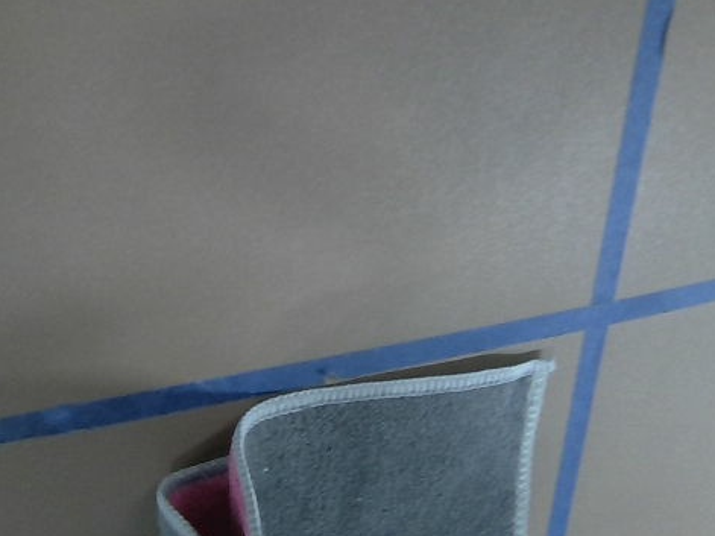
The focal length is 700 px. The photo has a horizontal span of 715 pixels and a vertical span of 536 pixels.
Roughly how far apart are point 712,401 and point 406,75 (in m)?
0.21

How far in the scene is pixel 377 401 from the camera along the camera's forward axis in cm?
23.4

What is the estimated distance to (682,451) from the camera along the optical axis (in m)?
0.31

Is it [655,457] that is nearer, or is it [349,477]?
[349,477]

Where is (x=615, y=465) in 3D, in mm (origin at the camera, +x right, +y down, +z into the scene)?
(110, 84, 300)

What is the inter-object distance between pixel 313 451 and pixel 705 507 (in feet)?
0.71

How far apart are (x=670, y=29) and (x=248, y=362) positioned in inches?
6.43

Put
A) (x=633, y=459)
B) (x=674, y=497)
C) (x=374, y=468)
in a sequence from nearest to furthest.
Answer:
(x=374, y=468) → (x=633, y=459) → (x=674, y=497)

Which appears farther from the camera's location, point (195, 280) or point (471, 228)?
point (471, 228)

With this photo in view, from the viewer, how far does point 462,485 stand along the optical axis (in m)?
0.26

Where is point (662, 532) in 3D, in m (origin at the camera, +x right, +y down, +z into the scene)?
(0.145, 0.126, 0.334)

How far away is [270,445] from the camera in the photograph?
0.23 meters

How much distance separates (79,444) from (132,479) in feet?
0.07

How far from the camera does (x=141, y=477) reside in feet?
0.71

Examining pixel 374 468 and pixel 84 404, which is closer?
pixel 84 404

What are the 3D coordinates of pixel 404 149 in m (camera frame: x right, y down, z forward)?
(0.013, -0.034, 0.205)

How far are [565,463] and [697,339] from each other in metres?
0.07

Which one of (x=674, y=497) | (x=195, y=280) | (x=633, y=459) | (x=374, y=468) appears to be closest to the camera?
(x=195, y=280)

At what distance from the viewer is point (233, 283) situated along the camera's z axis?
7.99 inches

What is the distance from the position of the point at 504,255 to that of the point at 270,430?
0.10m

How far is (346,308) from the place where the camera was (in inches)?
8.64

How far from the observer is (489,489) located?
267 millimetres

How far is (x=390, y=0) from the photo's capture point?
0.612ft
